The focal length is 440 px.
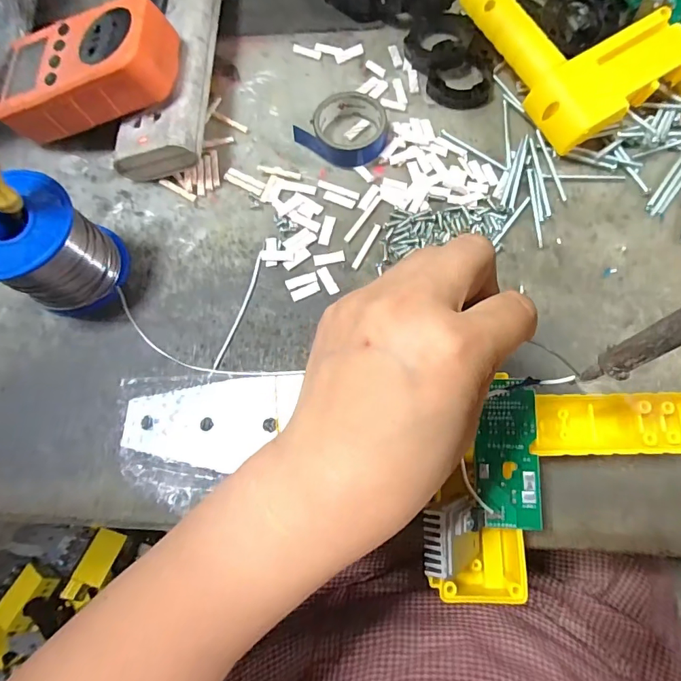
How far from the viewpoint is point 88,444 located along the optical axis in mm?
281

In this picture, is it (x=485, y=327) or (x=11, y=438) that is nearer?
(x=485, y=327)

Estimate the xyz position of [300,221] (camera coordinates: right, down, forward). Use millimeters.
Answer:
(-27, -85, 307)

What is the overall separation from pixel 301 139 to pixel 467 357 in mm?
251

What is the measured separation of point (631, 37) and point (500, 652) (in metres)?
0.452

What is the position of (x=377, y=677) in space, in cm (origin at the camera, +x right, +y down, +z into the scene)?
(2.8, 23.5, 31.4)

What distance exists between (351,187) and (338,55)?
0.398 feet

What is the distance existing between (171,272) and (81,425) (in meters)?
0.109

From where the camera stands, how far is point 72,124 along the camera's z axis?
308 millimetres

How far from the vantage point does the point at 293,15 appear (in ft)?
1.171

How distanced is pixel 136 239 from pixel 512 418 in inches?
10.72

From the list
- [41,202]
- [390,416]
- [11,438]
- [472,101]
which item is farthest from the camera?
[472,101]

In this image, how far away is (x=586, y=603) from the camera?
372 millimetres

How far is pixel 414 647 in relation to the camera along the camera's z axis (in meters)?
0.325

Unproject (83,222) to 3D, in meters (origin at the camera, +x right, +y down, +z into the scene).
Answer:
(-0.153, -0.072, 0.273)

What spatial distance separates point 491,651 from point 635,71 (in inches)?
16.79

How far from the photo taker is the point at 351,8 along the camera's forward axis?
340mm

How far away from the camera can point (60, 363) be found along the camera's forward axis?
11.66 inches

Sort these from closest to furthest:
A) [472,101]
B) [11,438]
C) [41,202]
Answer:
[41,202]
[11,438]
[472,101]

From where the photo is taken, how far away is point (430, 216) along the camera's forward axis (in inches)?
11.82

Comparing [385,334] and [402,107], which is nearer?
[385,334]

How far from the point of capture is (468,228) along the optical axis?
0.970 feet
